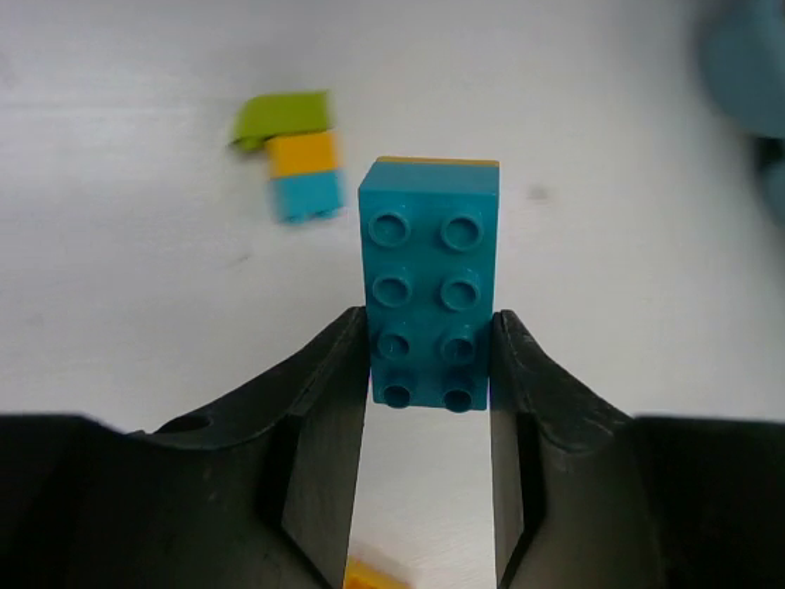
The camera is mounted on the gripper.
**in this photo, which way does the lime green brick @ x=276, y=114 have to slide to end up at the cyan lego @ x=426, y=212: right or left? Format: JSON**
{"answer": "right"}

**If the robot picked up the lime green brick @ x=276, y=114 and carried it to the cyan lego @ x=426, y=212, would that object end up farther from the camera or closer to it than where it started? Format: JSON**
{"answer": "closer"}

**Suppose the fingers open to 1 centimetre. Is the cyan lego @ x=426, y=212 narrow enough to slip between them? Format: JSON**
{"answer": false}

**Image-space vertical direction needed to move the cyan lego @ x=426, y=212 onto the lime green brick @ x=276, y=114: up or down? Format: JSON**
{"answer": "up"}

